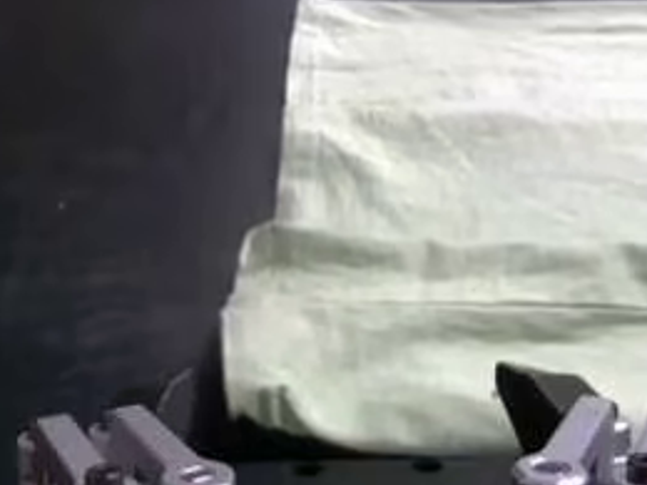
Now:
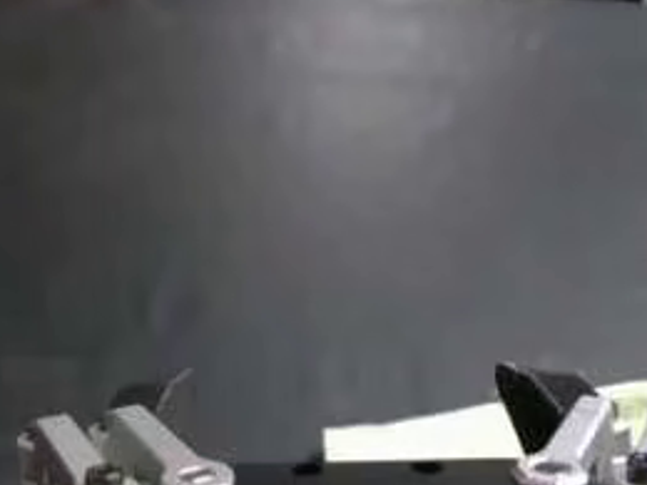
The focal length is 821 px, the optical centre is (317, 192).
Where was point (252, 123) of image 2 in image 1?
[269, 6]
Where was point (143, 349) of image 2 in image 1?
[183, 142]
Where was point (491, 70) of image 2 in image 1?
out of view
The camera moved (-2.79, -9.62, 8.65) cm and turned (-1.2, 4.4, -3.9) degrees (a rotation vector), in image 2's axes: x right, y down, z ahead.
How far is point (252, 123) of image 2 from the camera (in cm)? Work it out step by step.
Match in image 1: (269, 6)
Lens distortion: small
With the camera's turn undone = (269, 6) rotated by (1.2, -4.4, 3.9) degrees = (219, -19)
Disparity in y = -19 − 123 = -142 px
Pixels from centre = -19 − 192 = -211 px
Depth = (focal length × move down − pixels from centre × move ahead) / disparity = (821 × (-9.62) − (-211) × 8.65) / (-142) = (-7898.02 − (-1825.15)) / (-142) = -6072.87 / (-142) = 42.8 cm
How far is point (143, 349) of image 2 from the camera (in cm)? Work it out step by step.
Match in image 1: (183, 142)
Lens distortion: small
With the camera's turn undone = (183, 142) rotated by (1.2, -4.4, 3.9) degrees = (121, 112)
Disparity in y = 112 − 349 = -237 px
Pixels from centre = 112 − 192 = -80 px
Depth = (focal length × move down − pixels from centre × move ahead) / disparity = (821 × (-9.62) − (-80) × 8.65) / (-237) = (-7898.02 − (-692)) / (-237) = -7206.02 / (-237) = 30.4 cm
